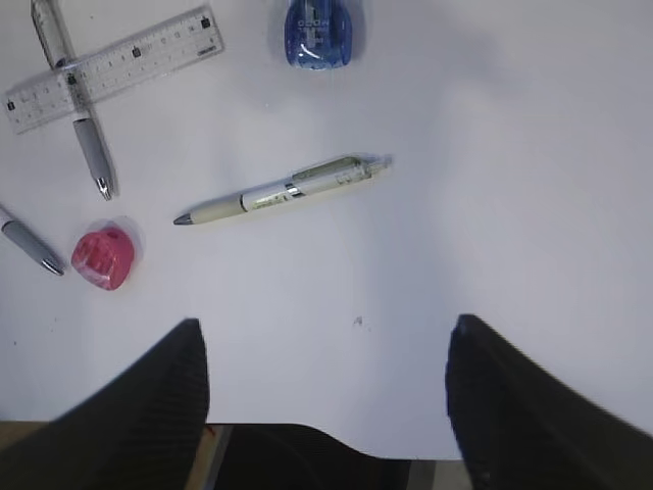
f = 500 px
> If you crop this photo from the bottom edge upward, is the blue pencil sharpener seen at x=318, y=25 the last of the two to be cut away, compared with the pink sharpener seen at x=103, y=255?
Yes
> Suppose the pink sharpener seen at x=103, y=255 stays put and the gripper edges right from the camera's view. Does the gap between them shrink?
No
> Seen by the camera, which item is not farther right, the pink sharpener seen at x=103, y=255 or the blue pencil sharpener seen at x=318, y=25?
The pink sharpener
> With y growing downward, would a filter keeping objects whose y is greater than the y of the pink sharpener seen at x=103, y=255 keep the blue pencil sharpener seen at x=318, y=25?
No
